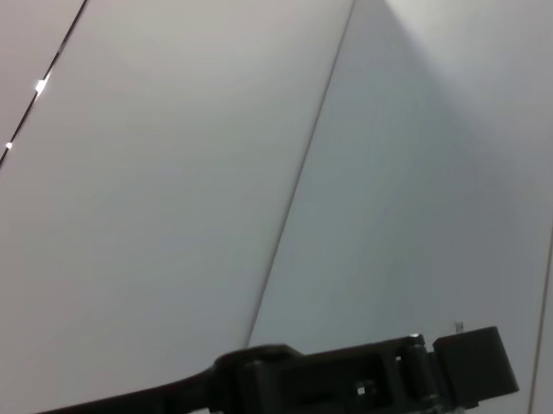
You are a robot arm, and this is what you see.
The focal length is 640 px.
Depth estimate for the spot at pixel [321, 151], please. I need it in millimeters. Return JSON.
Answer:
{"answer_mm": 923}
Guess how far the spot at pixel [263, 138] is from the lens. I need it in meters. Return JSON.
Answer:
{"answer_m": 0.912}
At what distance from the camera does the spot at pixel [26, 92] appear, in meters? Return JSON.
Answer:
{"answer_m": 0.737}
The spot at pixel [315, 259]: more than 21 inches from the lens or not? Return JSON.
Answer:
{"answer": true}
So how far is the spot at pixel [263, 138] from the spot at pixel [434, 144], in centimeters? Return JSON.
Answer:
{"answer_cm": 26.3}
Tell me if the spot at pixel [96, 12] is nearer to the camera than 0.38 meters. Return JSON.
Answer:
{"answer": false}
